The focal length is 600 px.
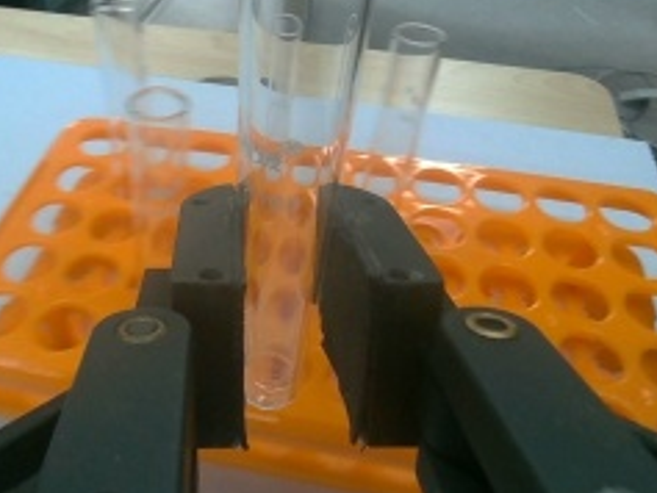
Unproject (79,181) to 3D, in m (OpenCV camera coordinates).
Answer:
(-0.098, -0.026, 0.224)

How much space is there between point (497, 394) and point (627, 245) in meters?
0.182

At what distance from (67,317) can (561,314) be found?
15.5 cm

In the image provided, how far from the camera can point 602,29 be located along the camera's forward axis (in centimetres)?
197.4

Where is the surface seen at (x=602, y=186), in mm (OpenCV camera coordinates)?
(101, -22, 244)

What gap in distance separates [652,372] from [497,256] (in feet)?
0.180

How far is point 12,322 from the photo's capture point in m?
0.178

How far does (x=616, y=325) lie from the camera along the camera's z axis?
199 mm

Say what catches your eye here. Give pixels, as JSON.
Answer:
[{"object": "glass tube", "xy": [292, 162]}]

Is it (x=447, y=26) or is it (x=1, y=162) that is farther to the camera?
(x=447, y=26)

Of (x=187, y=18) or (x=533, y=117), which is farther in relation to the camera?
(x=187, y=18)

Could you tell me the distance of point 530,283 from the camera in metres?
0.208

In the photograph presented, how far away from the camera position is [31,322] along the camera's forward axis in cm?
17.5

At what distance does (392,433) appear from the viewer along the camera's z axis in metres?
0.089

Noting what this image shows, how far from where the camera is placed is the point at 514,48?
184.4 centimetres

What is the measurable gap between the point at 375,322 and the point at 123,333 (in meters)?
0.033

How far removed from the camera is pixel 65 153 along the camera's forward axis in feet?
0.753
